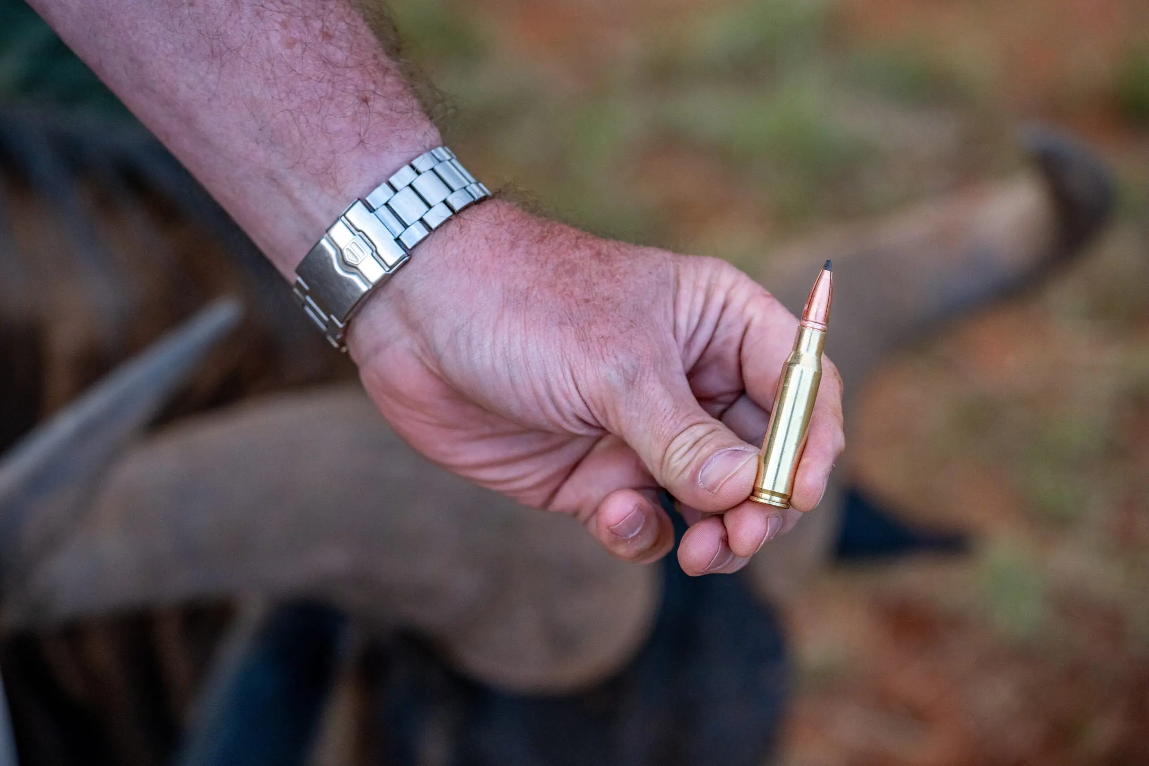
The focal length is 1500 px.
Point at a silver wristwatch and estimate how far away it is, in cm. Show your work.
Location: (380, 238)
Edge pixels: (304, 309), (456, 162)
Size in the image = √((456 - 304)² + (309 - 162)²) = 211 px
Actual size ≈ 6.5 cm
Distance from the camera = focal length · actual size / size in the image = 1500 · 6.5 / 211 = 46.2 cm
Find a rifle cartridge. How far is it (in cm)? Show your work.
Location: (794, 399)
Edge pixels: (769, 504), (829, 261)
Size in the image = √((829 - 769)² + (504 - 261)²) = 250 px
Actual size ≈ 6.8 cm
Distance from the camera = focal length · actual size / size in the image = 1500 · 6.8 / 250 = 40.8 cm
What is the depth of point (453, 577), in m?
0.587
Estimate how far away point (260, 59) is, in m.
0.457
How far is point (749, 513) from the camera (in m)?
0.405
